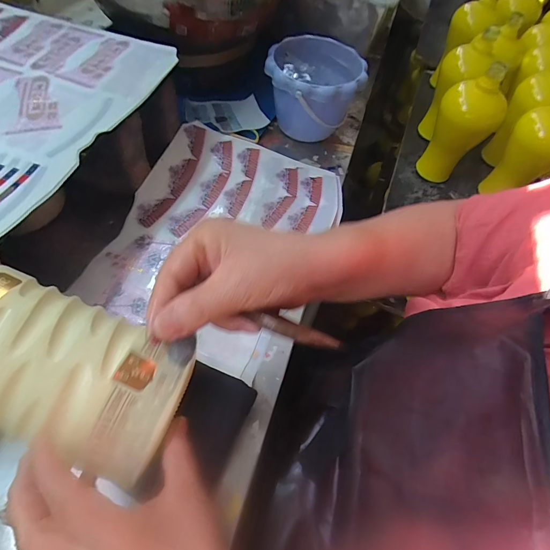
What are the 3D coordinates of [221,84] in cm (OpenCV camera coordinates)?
(-9.6, -34.2, 62.4)

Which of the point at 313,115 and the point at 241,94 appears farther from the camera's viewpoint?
the point at 241,94

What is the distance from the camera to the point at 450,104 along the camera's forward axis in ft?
1.914

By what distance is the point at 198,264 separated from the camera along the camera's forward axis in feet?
0.731

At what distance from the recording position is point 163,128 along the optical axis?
0.502m

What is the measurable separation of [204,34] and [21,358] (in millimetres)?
486

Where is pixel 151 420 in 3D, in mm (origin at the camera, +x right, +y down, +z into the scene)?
(-73, 86, 204)

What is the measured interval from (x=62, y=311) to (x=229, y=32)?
1.515 feet

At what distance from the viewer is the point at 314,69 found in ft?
1.898

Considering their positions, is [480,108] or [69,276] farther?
[480,108]

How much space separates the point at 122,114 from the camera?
40.0 centimetres

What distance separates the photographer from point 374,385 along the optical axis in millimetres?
262

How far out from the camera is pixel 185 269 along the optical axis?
220mm

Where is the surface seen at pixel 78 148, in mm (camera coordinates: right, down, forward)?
(-205, -132, 363)

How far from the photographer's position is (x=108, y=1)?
0.494 meters

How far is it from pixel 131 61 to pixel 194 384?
40.8 centimetres

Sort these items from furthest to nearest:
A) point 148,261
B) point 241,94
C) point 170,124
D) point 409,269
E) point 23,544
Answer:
point 241,94
point 170,124
point 148,261
point 409,269
point 23,544

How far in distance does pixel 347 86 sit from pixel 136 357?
48.9 cm

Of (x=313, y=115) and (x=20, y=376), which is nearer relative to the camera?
(x=20, y=376)

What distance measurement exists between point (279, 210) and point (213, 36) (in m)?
0.266

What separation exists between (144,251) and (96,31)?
0.307 m

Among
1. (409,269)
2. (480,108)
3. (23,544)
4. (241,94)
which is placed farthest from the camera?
(241,94)

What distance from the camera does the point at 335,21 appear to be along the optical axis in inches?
28.98
